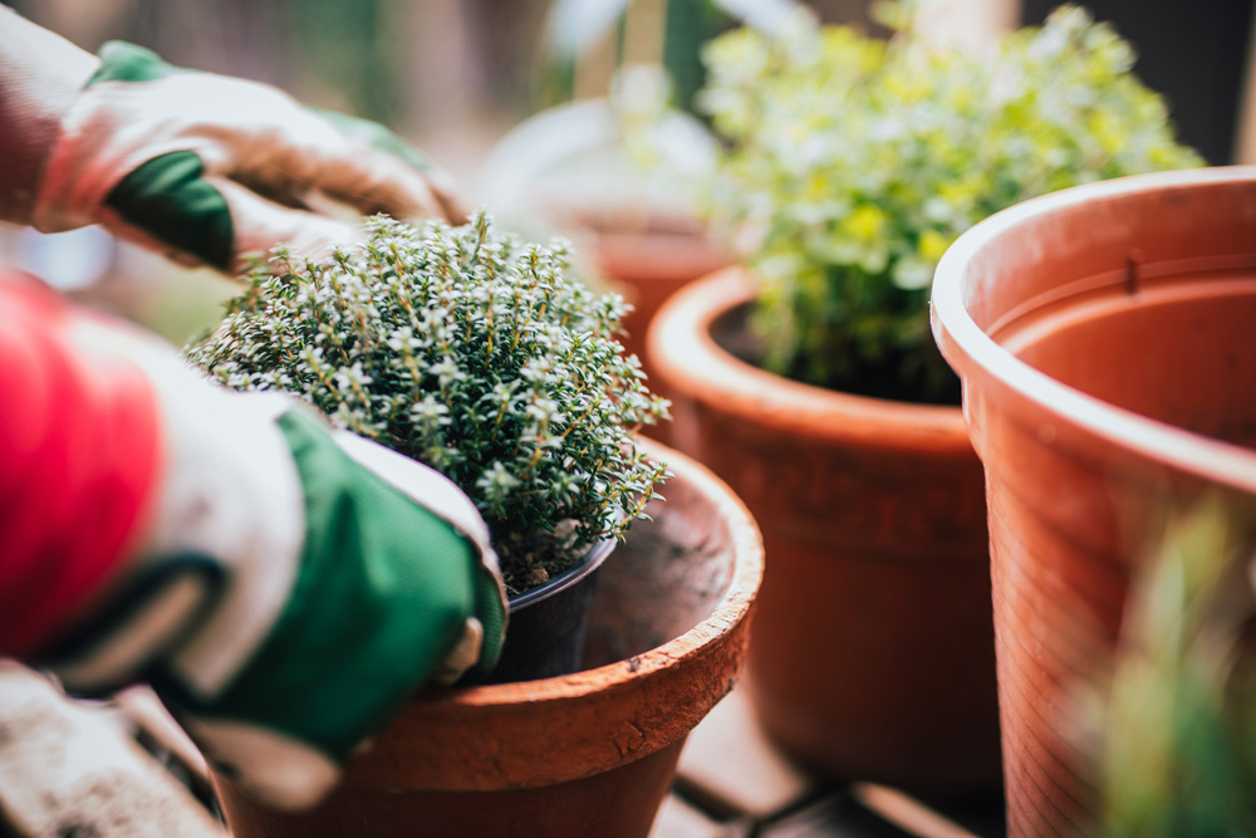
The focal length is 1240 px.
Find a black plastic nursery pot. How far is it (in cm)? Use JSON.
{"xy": [550, 623], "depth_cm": 47.4}
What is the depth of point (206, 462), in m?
0.361
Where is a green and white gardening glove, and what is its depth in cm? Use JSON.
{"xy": [230, 554], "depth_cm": 36.0}
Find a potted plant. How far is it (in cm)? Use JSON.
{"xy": [467, 393], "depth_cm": 45.5}
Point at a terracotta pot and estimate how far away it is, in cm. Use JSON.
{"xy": [847, 555], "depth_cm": 63.3}
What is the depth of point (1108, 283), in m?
0.539
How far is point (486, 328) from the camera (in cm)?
45.7
